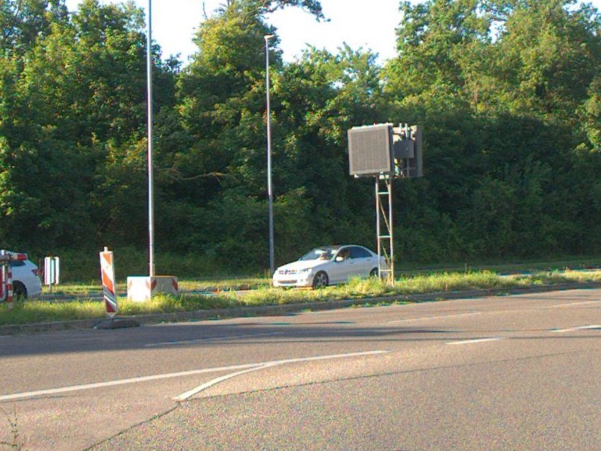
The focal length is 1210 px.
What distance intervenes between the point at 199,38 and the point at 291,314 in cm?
5511

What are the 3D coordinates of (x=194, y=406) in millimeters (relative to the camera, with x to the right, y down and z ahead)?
(-952, 1550, 10849)

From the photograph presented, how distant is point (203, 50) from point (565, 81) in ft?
82.9

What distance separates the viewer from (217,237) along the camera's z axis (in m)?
54.8

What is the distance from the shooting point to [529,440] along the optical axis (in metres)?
9.07

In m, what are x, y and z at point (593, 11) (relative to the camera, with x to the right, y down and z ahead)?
(18.23, -12.68, 75.69)

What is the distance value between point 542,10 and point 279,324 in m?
57.1

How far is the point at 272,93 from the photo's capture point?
60.9 meters

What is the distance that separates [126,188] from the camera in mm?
55983

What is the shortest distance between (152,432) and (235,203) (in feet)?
152

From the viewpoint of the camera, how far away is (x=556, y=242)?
228 feet

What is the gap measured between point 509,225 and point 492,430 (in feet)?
189

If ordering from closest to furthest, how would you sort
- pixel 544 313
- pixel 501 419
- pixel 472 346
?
pixel 501 419
pixel 472 346
pixel 544 313

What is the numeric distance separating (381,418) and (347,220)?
49106mm

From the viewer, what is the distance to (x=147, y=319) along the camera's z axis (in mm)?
22091

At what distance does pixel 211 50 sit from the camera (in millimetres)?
61820

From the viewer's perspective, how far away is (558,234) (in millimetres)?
70336

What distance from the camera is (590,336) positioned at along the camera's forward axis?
18.1 m

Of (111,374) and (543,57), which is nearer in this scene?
(111,374)

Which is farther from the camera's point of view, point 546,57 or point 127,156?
point 546,57

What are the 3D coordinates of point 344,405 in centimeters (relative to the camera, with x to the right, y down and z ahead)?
(40, 154, 1087)

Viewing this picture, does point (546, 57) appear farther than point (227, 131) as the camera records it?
Yes

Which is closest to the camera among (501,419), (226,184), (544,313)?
(501,419)
